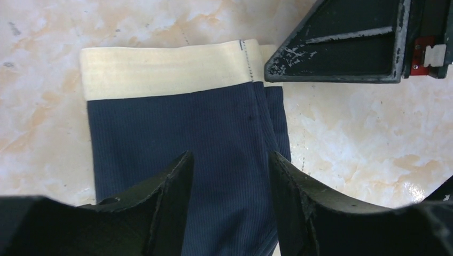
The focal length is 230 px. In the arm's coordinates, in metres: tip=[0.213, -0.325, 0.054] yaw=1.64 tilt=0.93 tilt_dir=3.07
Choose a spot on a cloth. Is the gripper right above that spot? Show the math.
Cloth: at (178, 98)
Spot straight below the gripper: (223, 154)
Error right in the picture ≈ -0.034 m
Error up in the picture ≈ 0.041 m
Picture right, in the arm's axes = (cos(yaw), sin(yaw)) = (cos(1.64), sin(1.64)) = (-0.069, 0.998)
Picture up, in the arm's axes = (-sin(yaw), cos(yaw)) = (-0.998, -0.069)
Move = error right × picture right + error up × picture up = -0.034 × (-0.069, 0.998) + 0.041 × (-0.998, -0.069) = (-0.039, -0.037) m
Goal = tip + move = (0.213, -0.325) + (-0.039, -0.037) = (0.174, -0.362) m
Distance to move = √((-0.039)² + (-0.037)²) = 0.054 m
Lined up (within 0.02 m)? 0.054 ≥ 0.02, so no
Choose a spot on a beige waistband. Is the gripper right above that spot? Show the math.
Beige waistband: at (126, 72)
Spot straight below the gripper: (223, 154)
Error right in the picture ≈ -0.070 m
Error up in the picture ≈ 0.059 m
Picture right, in the arm's axes = (cos(yaw), sin(yaw)) = (cos(1.64), sin(1.64)) = (-0.069, 0.998)
Picture up, in the arm's axes = (-sin(yaw), cos(yaw)) = (-0.998, -0.069)
Move = error right × picture right + error up × picture up = -0.070 × (-0.069, 0.998) + 0.059 × (-0.998, -0.069) = (-0.054, -0.074) m
Goal = tip + move = (0.213, -0.325) + (-0.054, -0.074) = (0.159, -0.399) m
Distance to move = √((-0.054)² + (-0.074)²) = 0.092 m
Lined up (within 0.02 m)? 0.092 ≥ 0.02, so no
